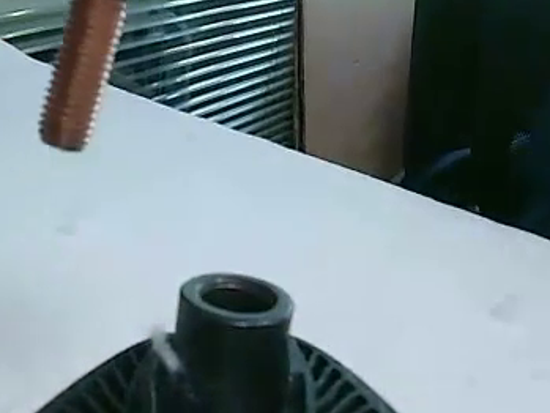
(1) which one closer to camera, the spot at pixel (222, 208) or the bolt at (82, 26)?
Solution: The bolt at (82, 26)
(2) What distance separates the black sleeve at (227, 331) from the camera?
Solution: Approximately 11.3 cm
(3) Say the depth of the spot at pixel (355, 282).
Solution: Approximately 40.9 cm
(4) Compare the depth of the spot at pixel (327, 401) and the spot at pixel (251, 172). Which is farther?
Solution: The spot at pixel (251, 172)
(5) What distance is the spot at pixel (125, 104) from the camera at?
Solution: Approximately 61.8 cm
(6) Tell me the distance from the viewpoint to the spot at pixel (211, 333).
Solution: Approximately 11.3 cm
